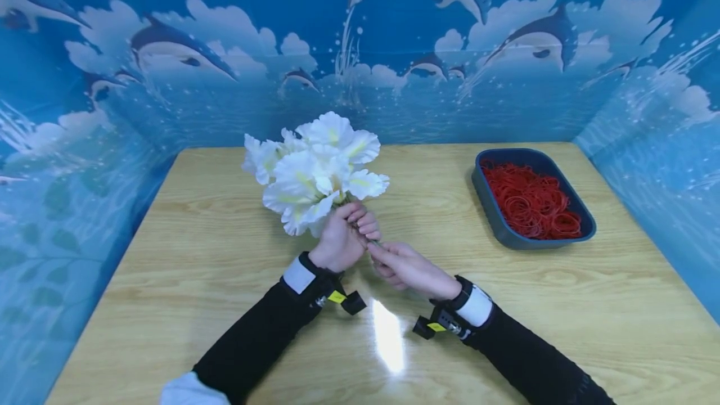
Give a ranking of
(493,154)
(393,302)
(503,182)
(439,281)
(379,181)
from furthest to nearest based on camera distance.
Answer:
1. (493,154)
2. (503,182)
3. (393,302)
4. (379,181)
5. (439,281)

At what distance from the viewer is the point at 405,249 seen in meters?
0.38

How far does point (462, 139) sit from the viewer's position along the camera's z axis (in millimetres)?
672

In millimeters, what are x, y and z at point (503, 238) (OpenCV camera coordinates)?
(267, 75, 501)

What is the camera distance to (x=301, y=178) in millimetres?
349

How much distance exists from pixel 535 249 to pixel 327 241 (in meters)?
0.39

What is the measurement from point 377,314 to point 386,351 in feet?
0.19

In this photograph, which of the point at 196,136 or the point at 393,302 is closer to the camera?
the point at 393,302

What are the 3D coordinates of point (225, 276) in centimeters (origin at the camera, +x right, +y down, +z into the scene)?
(-23.7, 14.2, 46.7)

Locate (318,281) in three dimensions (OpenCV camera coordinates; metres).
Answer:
(-0.054, 0.112, 0.341)

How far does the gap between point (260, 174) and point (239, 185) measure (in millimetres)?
282

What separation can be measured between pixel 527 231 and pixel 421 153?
297 mm

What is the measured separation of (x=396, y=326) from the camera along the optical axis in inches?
16.58

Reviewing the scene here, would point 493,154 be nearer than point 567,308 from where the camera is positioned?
No

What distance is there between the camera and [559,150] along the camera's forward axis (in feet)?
2.32

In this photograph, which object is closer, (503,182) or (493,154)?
(503,182)

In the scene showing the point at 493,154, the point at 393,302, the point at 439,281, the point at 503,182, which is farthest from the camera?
the point at 493,154

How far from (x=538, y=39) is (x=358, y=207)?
0.42 m

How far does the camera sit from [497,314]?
338mm

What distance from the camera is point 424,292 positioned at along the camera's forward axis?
1.148 ft

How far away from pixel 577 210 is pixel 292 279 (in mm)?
521

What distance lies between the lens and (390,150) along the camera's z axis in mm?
669

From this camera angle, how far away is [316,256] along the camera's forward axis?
13.44 inches
